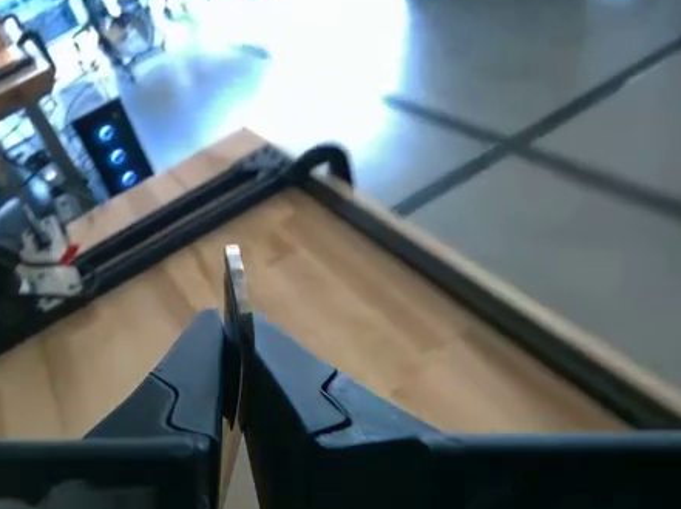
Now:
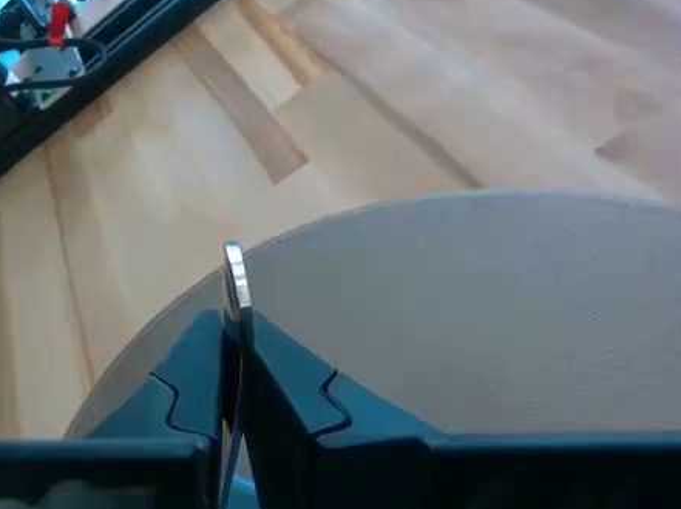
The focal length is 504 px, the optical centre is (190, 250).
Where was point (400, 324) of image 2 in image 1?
hidden
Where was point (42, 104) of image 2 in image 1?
[44, 307]
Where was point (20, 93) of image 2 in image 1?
[30, 297]
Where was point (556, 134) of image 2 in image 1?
[373, 380]
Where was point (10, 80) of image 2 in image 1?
[23, 287]
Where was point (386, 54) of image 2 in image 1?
[287, 314]
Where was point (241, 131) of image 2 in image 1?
hidden
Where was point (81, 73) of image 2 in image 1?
[77, 288]
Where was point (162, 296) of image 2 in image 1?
hidden
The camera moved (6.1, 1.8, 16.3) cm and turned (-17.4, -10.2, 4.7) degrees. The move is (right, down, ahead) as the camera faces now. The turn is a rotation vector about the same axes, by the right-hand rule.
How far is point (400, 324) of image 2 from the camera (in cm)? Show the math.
Match in image 1: hidden, so can't triangulate
Estimated depth ≈ 20.5 cm
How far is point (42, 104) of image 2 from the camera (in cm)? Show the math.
Match in image 1: (44, 307)
Lens distortion: small
With the camera's turn undone = (44, 307) rotated by (17.4, 10.2, -4.7) degrees = (136, 161)
Disparity in x = 136 − 42 = 94 px
Pixels from centre = 136 − 190 = -54 px
Depth = (focal length × move right − pixels from centre × move ahead) ÷ disparity = (504 × 6.1 − (-54) × 16.3) ÷ 94 = (3074.4 − (-880.2)) ÷ 94 = 3954.6 ÷ 94 = 42.1 cm
